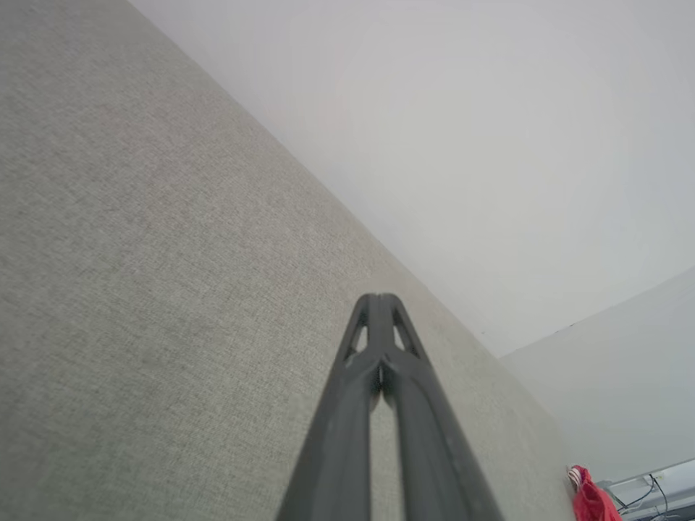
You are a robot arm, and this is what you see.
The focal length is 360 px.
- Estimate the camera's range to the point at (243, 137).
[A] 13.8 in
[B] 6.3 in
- [A] 13.8 in
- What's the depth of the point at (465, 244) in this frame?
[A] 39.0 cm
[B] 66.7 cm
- [B] 66.7 cm
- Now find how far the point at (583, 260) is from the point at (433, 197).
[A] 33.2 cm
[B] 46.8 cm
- [A] 33.2 cm
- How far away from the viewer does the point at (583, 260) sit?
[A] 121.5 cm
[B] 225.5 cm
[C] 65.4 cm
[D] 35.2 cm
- [C] 65.4 cm
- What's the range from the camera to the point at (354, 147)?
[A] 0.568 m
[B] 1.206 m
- [A] 0.568 m
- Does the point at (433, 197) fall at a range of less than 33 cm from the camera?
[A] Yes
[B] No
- [B] No
